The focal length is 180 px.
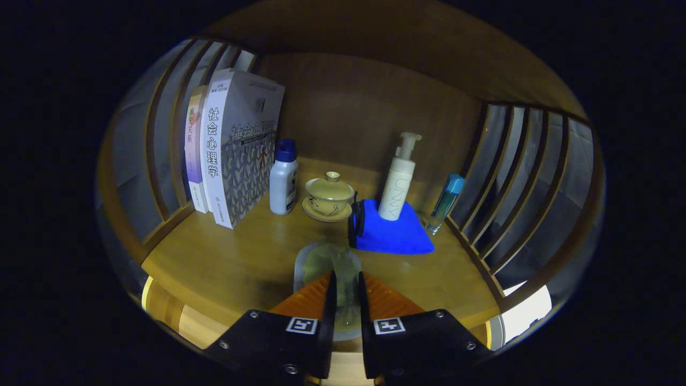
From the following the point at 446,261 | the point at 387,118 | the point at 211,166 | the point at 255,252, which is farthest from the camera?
the point at 387,118

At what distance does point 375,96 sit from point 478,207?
323 millimetres

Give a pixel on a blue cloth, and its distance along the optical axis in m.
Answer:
(390,233), 0.267 m

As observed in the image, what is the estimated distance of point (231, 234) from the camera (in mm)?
213

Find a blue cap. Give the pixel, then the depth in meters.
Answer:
(286,151), 0.234 meters

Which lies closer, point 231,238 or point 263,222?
point 231,238

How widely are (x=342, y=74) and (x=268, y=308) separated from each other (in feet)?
1.412

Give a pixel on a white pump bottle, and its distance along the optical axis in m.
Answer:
(399, 179), 0.283 m

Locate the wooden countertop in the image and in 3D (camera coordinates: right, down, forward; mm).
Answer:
[225,258], at (-157, 85, 173)

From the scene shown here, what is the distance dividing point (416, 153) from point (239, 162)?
1.083 feet

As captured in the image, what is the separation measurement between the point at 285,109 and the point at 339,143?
140 millimetres

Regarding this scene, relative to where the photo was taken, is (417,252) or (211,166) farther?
(417,252)

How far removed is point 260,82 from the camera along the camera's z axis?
16.7cm

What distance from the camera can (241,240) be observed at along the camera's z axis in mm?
209

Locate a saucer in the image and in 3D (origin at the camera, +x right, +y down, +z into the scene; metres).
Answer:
(332,219), at (-0.025, 0.036, 0.289)

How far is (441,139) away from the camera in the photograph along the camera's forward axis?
1.058ft

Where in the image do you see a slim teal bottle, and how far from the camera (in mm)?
[445,203], 299 mm

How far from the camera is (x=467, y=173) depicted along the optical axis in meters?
0.333

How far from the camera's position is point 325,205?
270mm

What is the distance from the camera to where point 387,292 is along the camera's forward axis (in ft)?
0.341

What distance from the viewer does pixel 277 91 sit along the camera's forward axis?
228 millimetres

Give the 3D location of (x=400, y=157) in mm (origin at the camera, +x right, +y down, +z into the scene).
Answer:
(89, -82, 281)

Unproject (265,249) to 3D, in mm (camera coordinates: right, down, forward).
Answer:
(-111, 76, 210)
